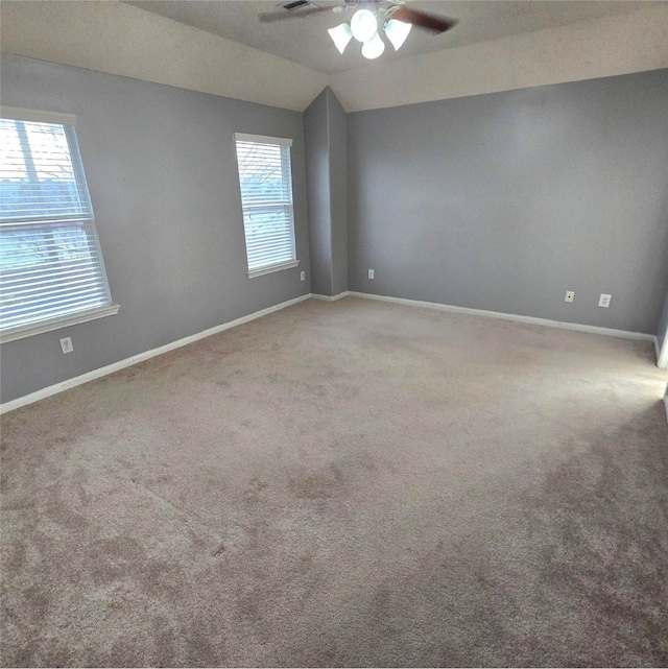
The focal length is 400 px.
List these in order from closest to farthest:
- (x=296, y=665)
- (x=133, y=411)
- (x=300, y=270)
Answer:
1. (x=296, y=665)
2. (x=133, y=411)
3. (x=300, y=270)

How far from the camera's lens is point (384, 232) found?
4887mm

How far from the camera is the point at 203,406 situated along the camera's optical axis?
274 cm

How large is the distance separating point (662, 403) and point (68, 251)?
4235 mm

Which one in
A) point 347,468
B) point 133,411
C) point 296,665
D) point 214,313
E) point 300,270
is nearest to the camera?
point 296,665

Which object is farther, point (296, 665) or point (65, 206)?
point (65, 206)

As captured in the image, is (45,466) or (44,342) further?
(44,342)

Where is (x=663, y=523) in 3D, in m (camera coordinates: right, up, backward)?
(1.42, -0.81, -1.71)

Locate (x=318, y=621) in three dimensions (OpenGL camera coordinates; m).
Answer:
(-0.05, -0.99, -1.37)

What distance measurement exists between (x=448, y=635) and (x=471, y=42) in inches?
158

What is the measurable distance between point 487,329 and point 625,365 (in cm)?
121

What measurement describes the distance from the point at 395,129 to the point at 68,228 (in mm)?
3410

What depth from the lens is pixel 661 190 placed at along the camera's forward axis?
11.0ft

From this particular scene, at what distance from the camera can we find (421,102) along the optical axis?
4207mm

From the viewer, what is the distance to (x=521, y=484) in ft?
6.44

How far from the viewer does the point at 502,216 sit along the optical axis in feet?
13.5

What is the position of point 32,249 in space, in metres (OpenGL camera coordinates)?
(-2.04, 0.57, -2.70)

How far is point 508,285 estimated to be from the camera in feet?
14.0

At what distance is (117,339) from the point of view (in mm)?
3295

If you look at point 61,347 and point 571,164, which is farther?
point 571,164

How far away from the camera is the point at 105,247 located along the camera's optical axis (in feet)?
10.1

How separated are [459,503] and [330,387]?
132 cm

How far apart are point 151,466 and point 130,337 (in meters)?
1.59
